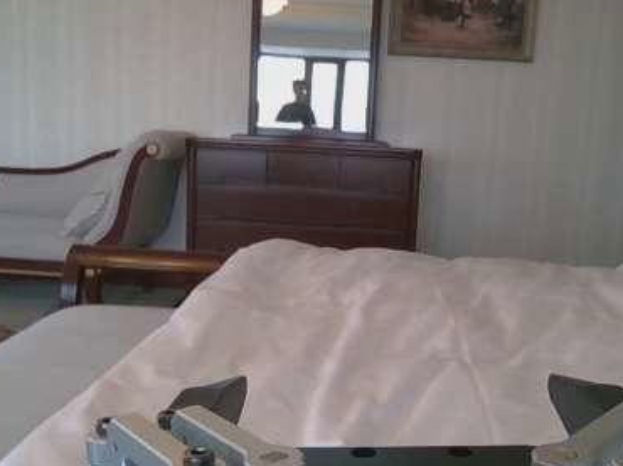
Given the point at <334, 270> and the point at <410, 199>, return the one closer to the camera.
Answer:
the point at <334, 270>
From where this photo was taken, how far away is the point at <372, 143> in m? No need to be exact.
Answer:
3.5 m
camera to the point at <334, 214> distance pls
Measure in m. No need to be exact.
Answer:
3.3 m
Work out how far the point at <354, 108> is from the camera's viewpoint. Measure in m. No need to be exact.
Answer:
3.7 m
What's the distance from my viewpoint to the point at <22, 190> in m? No need to be exact.
Answer:
3.8 m
What's the z-distance of the point at <482, 222> from the camera in m? No need to be exact.
Answer:
3.7 m
